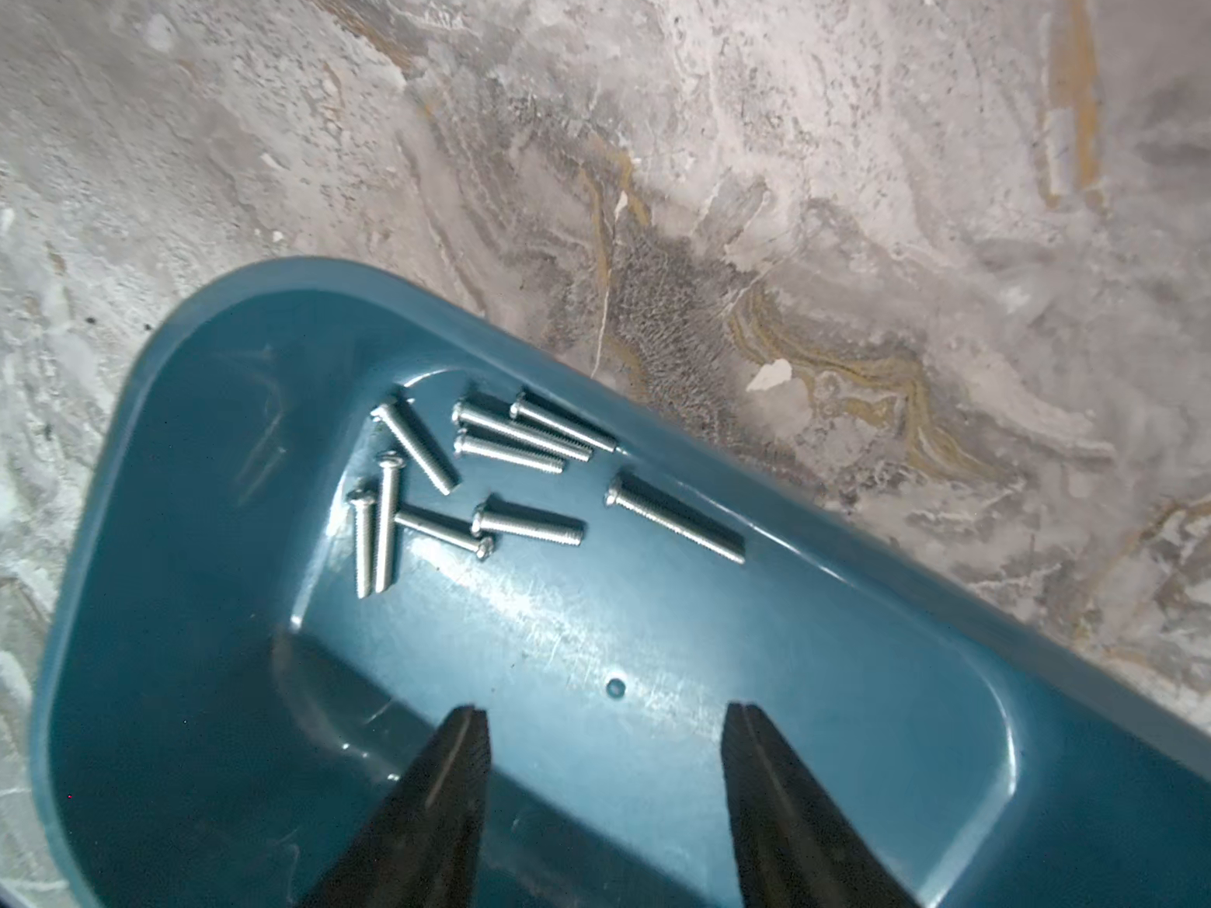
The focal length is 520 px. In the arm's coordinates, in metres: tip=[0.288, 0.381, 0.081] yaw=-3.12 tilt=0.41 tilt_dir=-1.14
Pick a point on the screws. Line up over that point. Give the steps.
Screws: at (532, 527)
Going straight down, the gripper lands at: (650, 595)
Offset right in the image ≈ -0.037 m
Offset up in the image ≈ 0.019 m
Image right, in the arm's axes = (cos(yaw), sin(yaw)) = (cos(-3.12), sin(-3.12)) = (-1.000, -0.022)
Image up, in the arm's axes = (-sin(yaw), cos(yaw)) = (0.022, -1.000)
Move = offset right × image right + offset up × image up = -0.037 × (-1.000, -0.022) + 0.019 × (0.022, -1.000) = (0.037, -0.018) m
New position = tip + move = (0.288, 0.381) + (0.037, -0.018) = (0.325, 0.363) m
Length of the move = √(0.037² + (-0.018)²) = 0.041 m
Lined up already (within 0.02 m)? 0.041 ≥ 0.02, so no
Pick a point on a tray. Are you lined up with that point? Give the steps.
Tray: at (178, 702)
Going straight down, the gripper lands at: (650, 595)
Offset right in the image ≈ -0.129 m
Offset up in the image ≈ -0.025 m
Image right, in the arm's axes = (cos(yaw), sin(yaw)) = (cos(-3.12), sin(-3.12)) = (-1.000, -0.022)
Image up, in the arm's axes = (-sin(yaw), cos(yaw)) = (0.022, -1.000)
Move = offset right × image right + offset up × image up = -0.129 × (-1.000, -0.022) + (-0.025) × (0.022, -1.000) = (0.128, 0.028) m
New position = tip + move = (0.288, 0.381) + (0.128, 0.028) = (0.416, 0.409) m
Length of the move = √(0.128² + 0.028²) = 0.131 m
Lined up (within 0.02 m)? 0.131 ≥ 0.02, so no
